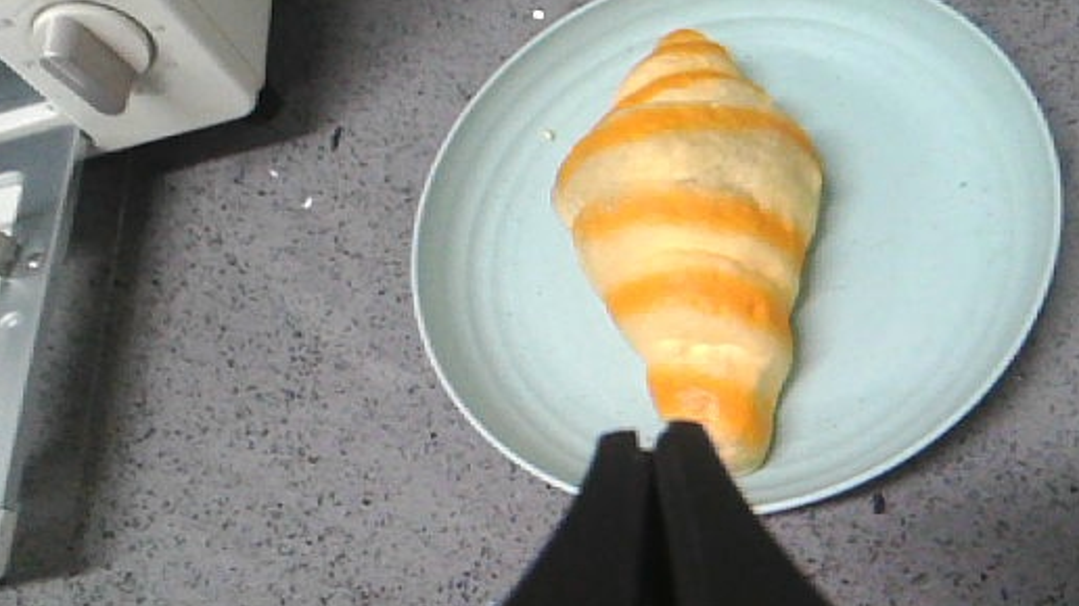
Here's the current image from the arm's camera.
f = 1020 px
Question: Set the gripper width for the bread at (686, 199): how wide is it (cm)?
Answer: Roughly 7.3 centimeters

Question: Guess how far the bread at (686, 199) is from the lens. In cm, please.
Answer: Roughly 29.5 centimeters

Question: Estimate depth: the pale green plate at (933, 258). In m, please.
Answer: Roughly 0.315 meters

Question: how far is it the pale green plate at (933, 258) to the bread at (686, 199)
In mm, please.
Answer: Roughly 81 millimeters

